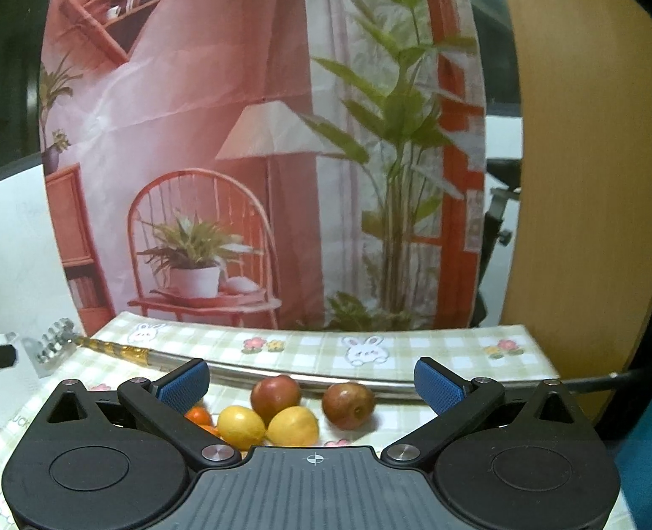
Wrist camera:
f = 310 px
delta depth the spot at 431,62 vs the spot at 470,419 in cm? 51.0
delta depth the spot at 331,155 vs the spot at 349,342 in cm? 10.2
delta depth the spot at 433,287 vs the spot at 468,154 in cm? 11.6
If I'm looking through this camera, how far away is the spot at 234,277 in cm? 79.0
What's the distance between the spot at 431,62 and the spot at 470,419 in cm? 74.0
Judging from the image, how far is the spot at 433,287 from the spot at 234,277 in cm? 50.4
